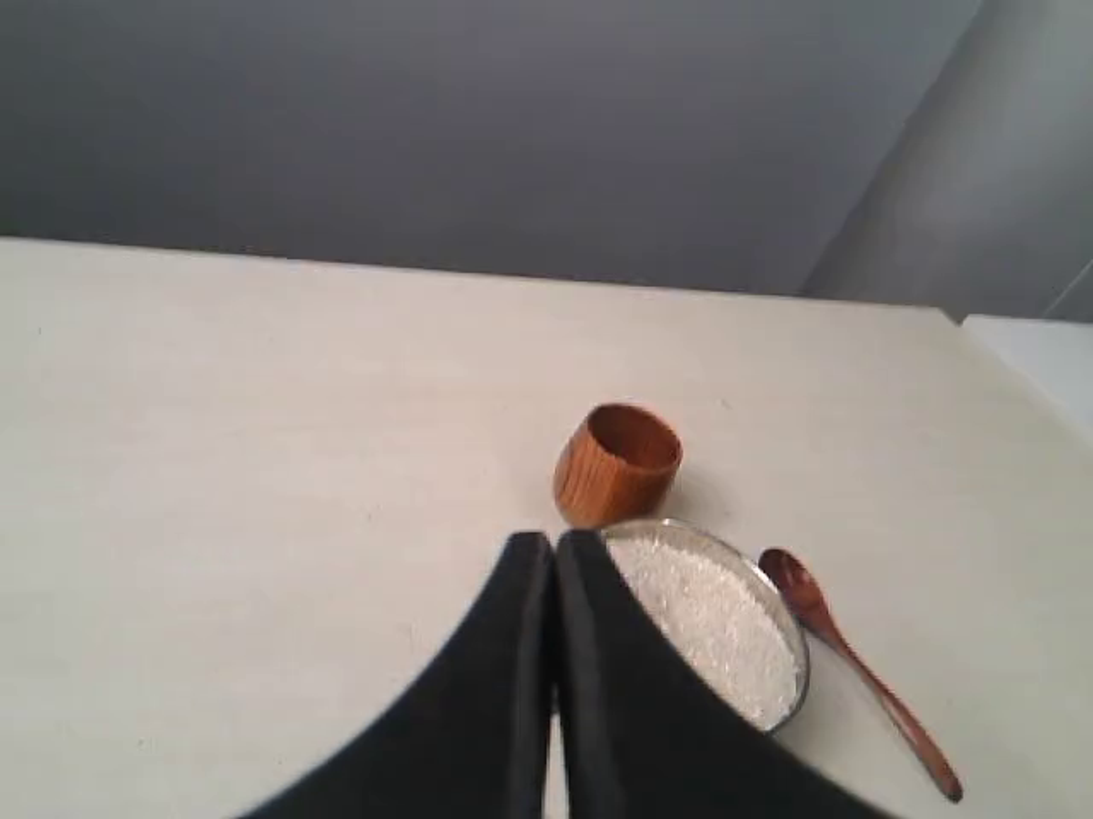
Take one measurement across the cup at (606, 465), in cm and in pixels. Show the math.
True span ≈ 7.1 cm
Endpoints: (565, 445), (663, 494)
Span in pixels = √((663 − 565)² + (494 − 445)²) = 110 px
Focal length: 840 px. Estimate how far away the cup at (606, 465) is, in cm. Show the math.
Depth = focal length × true span / span in pixels = 840 × 7.1 / 110 = 54.2 cm
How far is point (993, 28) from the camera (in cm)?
125.8
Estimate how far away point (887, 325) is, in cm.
104.3
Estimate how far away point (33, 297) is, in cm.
59.2
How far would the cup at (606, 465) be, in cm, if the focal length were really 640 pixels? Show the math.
Depth = focal length × true span / span in pixels = 640 × 7.1 / 110 = 41.3 cm
